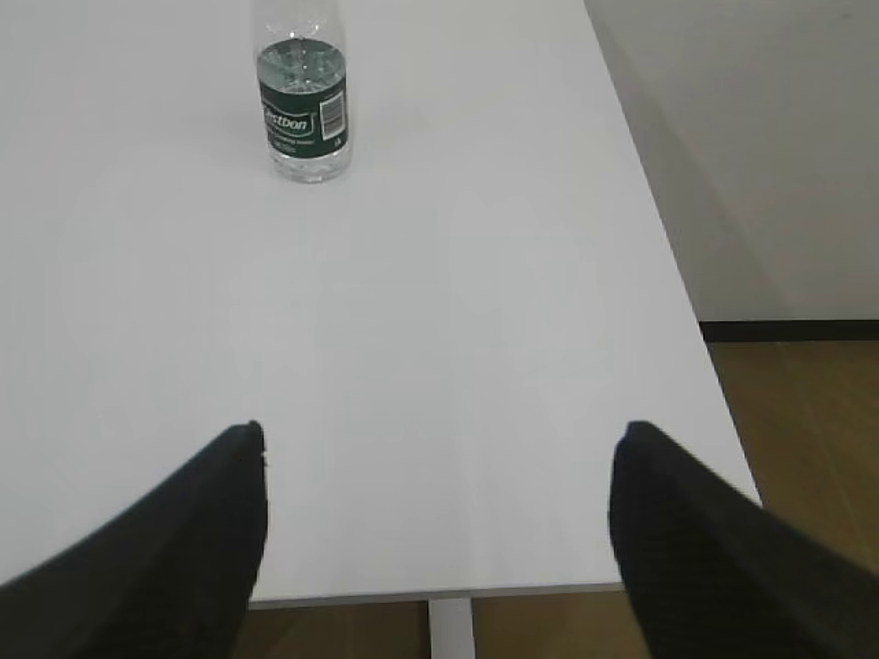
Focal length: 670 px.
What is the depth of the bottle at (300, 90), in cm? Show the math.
True span ≈ 5.3 cm
Opposite edges: (260, 93), (346, 87)
Apparent span = sqrt((346 - 260)^2 + (93 - 87)^2) = 86 px
Distance from the camera = focal length * true span / apparent span = 670 * 5.3 / 86 = 41.3 cm
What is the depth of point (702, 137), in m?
0.893
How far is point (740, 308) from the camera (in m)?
1.245
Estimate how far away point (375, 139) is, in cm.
50.8
